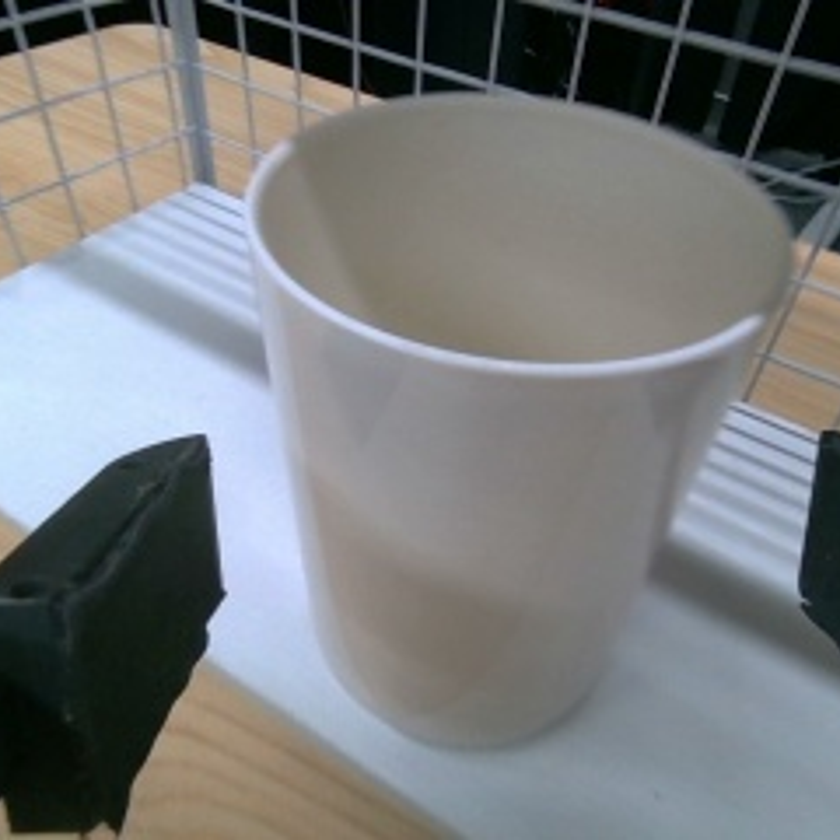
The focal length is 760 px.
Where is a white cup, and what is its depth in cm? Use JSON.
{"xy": [523, 257], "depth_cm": 13.9}
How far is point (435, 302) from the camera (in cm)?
14.3
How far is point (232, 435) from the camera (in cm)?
21.0
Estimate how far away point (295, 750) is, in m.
0.17
